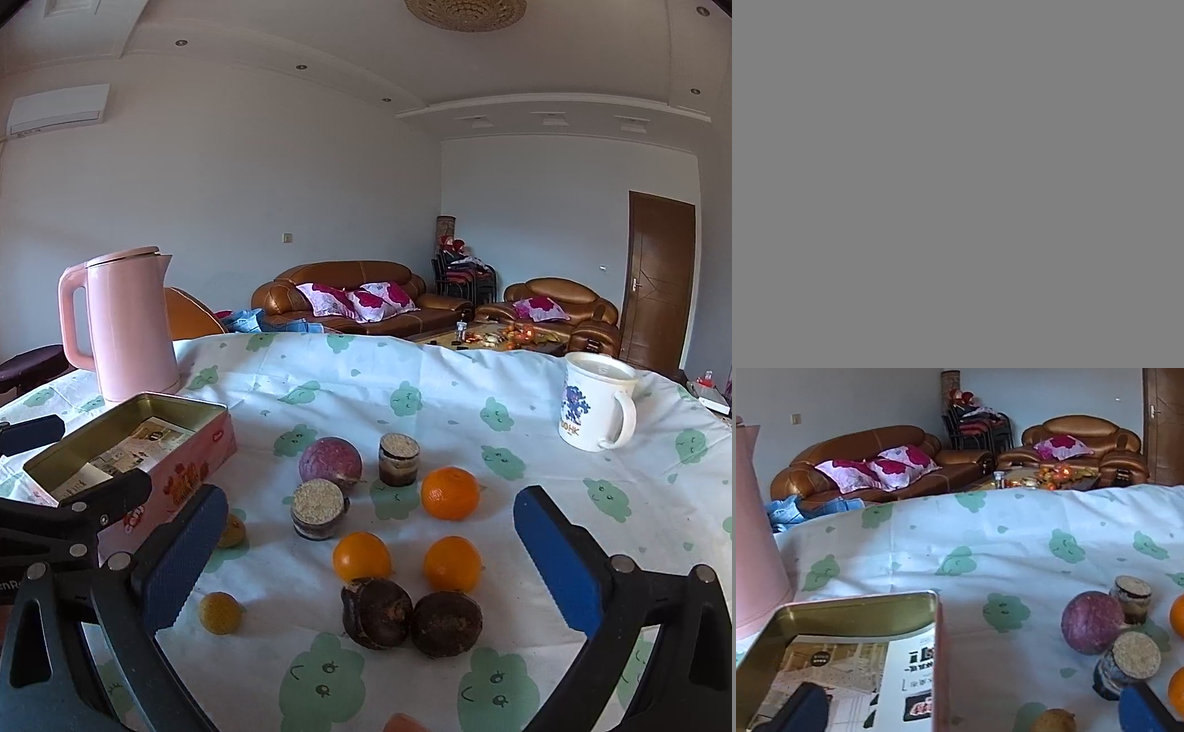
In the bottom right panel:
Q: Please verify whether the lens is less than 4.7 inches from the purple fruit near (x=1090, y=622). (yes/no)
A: no
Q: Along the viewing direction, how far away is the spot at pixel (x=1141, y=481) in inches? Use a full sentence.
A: In this image, the depth of the spot at pixel (x=1141, y=481) is roughly 118.1 inches.
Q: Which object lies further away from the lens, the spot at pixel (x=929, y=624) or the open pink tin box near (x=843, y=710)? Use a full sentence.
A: When the spot at pixel (x=929, y=624) and the open pink tin box near (x=843, y=710) are compared by camera distance, the farther is the spot at pixel (x=929, y=624).
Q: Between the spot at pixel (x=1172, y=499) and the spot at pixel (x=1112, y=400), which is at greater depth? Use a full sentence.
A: Of the spot at pixel (x=1172, y=499) and the spot at pixel (x=1112, y=400), the one farther from the camera is the spot at pixel (x=1112, y=400).
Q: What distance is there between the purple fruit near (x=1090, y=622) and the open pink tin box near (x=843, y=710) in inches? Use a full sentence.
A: Measured point to point, the purple fruit near (x=1090, y=622) and the open pink tin box near (x=843, y=710) are 7.5 inches apart.
